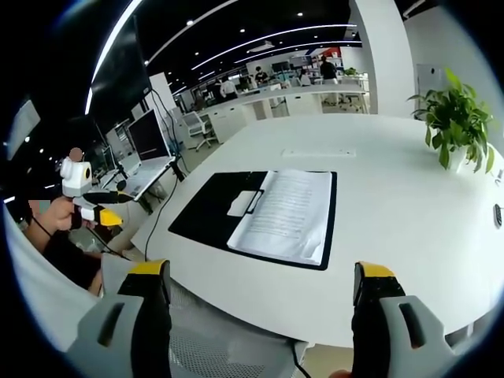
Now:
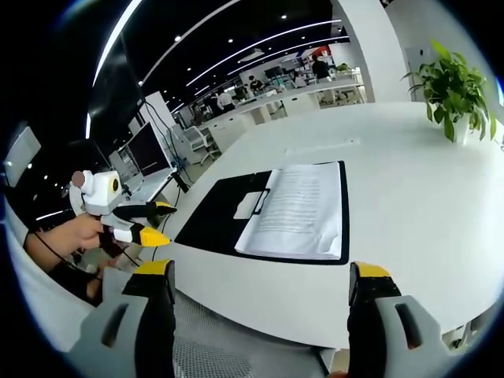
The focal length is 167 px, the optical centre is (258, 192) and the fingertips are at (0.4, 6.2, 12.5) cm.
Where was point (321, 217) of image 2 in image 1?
[308, 225]
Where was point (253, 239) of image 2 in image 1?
[244, 238]
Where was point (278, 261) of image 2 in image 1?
[266, 260]
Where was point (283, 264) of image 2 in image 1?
[270, 264]
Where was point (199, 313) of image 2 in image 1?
[188, 300]
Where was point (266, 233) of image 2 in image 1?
[257, 233]
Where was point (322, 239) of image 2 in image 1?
[306, 246]
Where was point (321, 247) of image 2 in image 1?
[305, 252]
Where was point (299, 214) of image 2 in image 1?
[289, 219]
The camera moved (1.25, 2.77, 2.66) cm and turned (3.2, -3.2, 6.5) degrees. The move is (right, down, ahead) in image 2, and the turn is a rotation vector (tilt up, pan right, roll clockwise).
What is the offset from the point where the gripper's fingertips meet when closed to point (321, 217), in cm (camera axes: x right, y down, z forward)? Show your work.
Same point in image 1: (308, 225)
Lens distortion: small
Corrected for the turn = (308, 225) rotated by (-3.2, 3.2, -6.5) degrees = (323, 229)
Disparity in y = 229 - 217 = 12 px
Pixels from centre = 229 - 192 = 37 px
Depth = (focal length · move down - pixels from centre · move ahead) / disparity = (167 · 2.77 - 37 · 2.66) / 12 = (462.59 - 98.42) / 12 = 364.17 / 12 = 30.3 cm
Right of the camera ≈ 12.2 cm
Down from the camera ≈ 4.9 cm
Offset = (right, down, depth) - fingertips = (12.2, 4.9, 30.3) - (0.4, 6.2, 12.5) = (11.8, -1.3, 17.8) cm
Would the fingertips close on that exact spot? no
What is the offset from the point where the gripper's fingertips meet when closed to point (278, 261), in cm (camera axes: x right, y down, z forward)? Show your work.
Same point in image 1: (266, 260)
Lens distortion: small
Corrected for the turn = (266, 260) rotated by (-3.2, 3.2, -6.5) degrees = (284, 270)
Disparity in y = 270 - 261 = 9 px, too small to triangulate
Depth ≈ 28.7 cm
Right of the camera ≈ 3.6 cm
Down from the camera ≈ 12.6 cm
Offset = (right, down, depth) - fingertips = (3.6, 12.6, 28.7) - (0.4, 6.2, 12.5) = (3.2, 6.4, 16.2) cm
Would the fingertips close on that exact spot? no
